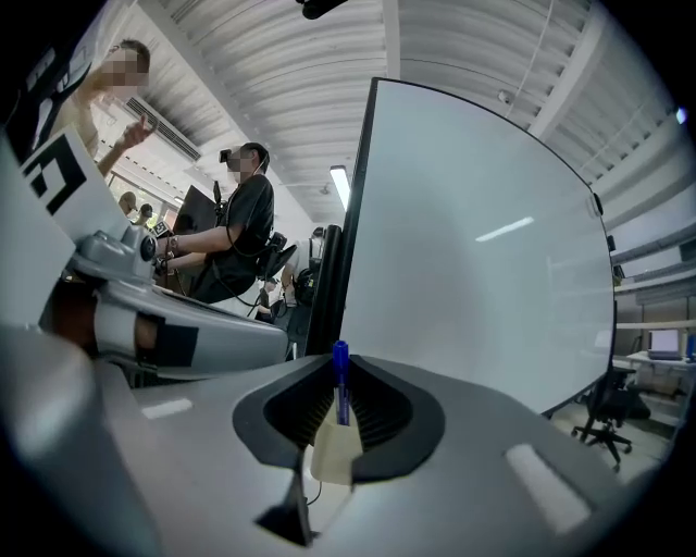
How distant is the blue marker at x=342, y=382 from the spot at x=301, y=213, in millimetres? I'd say 3551 millimetres.
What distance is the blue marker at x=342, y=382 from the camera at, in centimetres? Roughly 10 centimetres.
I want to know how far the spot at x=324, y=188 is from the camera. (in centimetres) Depth: 224 centimetres.
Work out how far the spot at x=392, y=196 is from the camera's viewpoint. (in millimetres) Estimated at 240 millimetres.
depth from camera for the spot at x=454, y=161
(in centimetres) Depth: 25 centimetres.
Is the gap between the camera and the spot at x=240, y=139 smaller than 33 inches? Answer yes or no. No.
